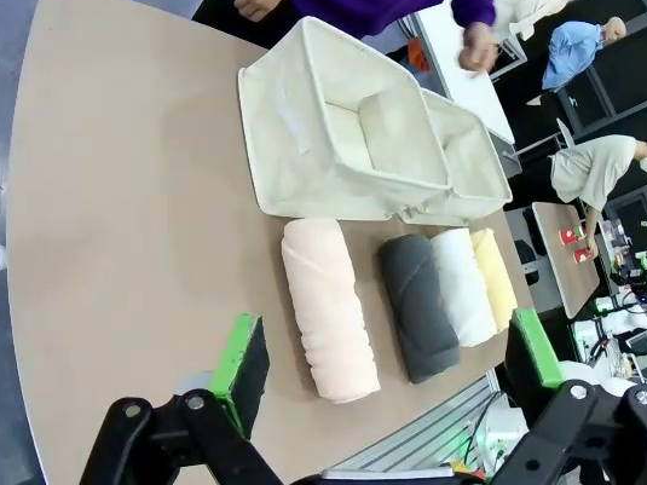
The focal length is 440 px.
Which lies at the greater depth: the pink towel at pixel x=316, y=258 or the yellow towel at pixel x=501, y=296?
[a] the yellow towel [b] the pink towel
a
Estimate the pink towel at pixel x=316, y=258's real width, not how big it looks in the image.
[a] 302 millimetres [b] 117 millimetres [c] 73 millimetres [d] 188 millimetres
c
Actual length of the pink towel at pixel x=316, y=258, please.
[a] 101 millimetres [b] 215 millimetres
b
